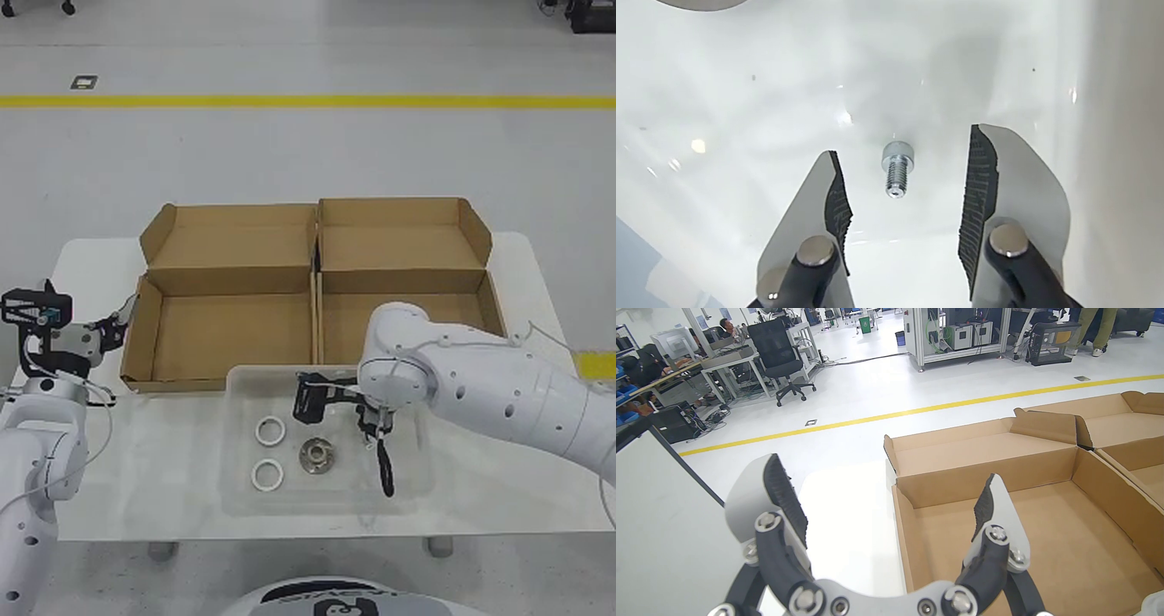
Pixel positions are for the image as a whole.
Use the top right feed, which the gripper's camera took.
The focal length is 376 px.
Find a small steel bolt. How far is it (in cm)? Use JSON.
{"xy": [896, 170], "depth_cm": 14.0}
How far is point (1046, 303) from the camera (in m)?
0.074
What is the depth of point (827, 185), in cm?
10.7
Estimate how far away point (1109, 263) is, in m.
0.146
